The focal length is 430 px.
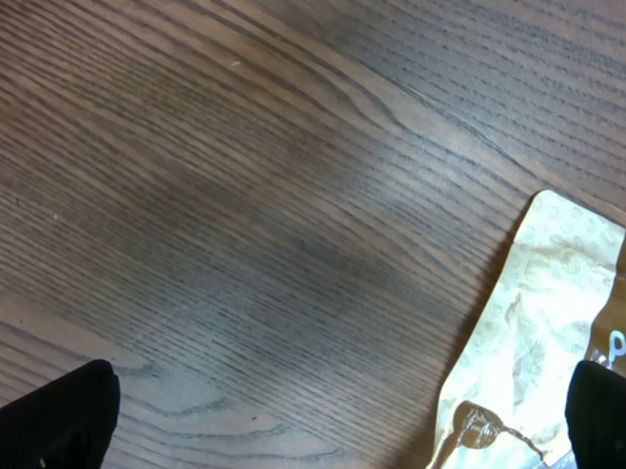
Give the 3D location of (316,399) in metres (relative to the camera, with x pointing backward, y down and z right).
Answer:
(-0.205, 0.080, 0.002)

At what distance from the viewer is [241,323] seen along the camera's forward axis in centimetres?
19.9

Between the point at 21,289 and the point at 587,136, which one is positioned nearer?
the point at 587,136

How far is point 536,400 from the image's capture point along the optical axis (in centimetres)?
18.4

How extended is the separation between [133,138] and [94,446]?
0.131 metres

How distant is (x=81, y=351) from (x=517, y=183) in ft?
0.704

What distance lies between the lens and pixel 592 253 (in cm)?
17.7

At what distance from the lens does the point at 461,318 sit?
194 millimetres

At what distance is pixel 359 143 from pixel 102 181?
112mm

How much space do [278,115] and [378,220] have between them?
62 millimetres

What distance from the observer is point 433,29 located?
0.558 feet

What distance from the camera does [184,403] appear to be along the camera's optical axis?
0.208 metres

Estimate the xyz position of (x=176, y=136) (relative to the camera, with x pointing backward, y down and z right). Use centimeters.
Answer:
(-18.3, -4.2, -5.7)

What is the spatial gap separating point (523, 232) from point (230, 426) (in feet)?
0.546

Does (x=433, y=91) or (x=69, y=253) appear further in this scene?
(x=69, y=253)

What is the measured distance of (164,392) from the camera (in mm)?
207

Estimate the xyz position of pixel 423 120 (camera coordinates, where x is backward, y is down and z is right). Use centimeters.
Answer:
(-17.7, -4.8, 4.7)

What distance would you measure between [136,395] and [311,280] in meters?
0.103

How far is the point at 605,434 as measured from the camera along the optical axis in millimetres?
76

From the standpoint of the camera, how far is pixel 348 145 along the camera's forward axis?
18.1 centimetres
